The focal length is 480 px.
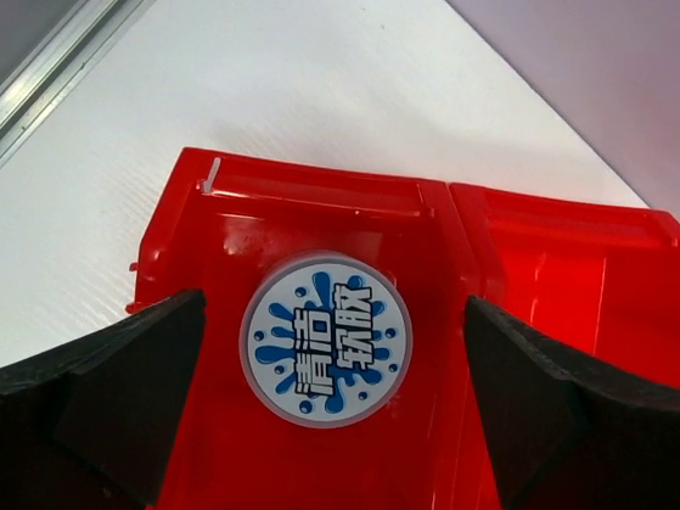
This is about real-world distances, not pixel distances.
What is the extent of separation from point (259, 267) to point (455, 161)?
11.6 centimetres

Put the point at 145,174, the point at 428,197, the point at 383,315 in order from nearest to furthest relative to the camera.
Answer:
the point at 383,315 < the point at 428,197 < the point at 145,174

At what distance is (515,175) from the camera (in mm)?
258

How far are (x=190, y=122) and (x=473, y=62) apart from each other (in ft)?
0.490

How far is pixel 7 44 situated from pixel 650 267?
33.1 cm

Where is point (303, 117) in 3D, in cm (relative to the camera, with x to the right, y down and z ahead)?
(-1.8, -6.9, 23.9)

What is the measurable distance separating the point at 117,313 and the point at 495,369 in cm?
18.7

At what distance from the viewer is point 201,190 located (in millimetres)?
191

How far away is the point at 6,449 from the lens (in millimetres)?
67

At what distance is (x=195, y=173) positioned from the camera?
19.3cm

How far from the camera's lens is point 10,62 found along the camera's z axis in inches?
9.13

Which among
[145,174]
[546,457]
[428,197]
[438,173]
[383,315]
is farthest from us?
[438,173]

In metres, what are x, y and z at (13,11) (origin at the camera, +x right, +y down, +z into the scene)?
(-0.152, -0.114, 0.223)

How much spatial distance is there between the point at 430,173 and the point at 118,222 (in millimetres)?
157

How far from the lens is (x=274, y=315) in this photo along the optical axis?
0.172 m

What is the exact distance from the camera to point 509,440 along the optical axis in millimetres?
106

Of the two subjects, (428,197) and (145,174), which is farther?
(145,174)

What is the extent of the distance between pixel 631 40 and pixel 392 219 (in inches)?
4.70

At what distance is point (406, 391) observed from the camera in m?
0.212

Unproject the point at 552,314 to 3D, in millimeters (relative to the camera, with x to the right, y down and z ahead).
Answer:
(118, 33, 262)

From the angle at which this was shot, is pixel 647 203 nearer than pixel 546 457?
No

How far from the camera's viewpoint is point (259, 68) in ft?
0.772

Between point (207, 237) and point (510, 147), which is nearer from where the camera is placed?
point (207, 237)
